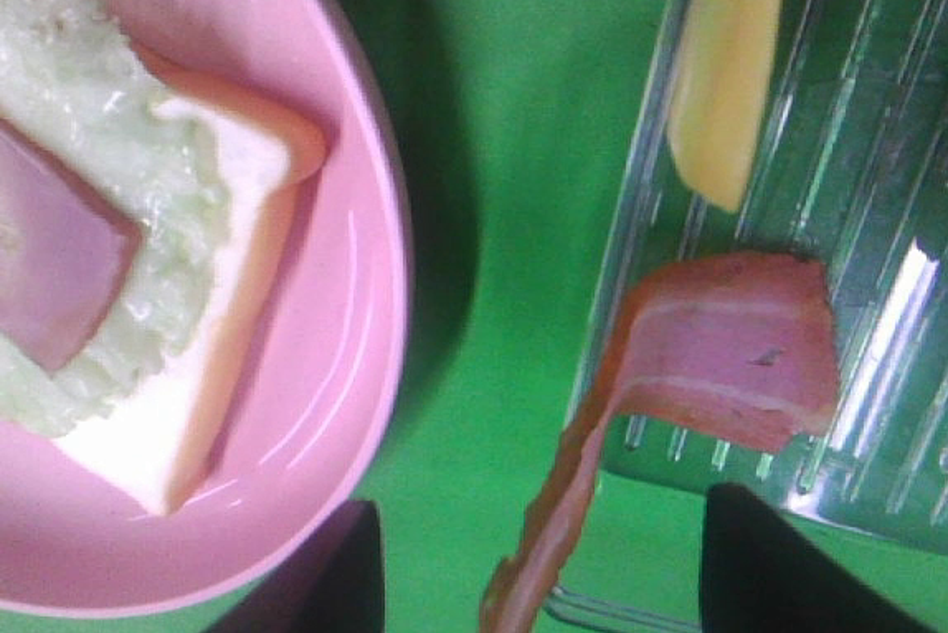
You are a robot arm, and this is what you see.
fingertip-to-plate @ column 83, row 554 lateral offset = Left: 0.119 meters
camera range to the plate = 0.227 meters
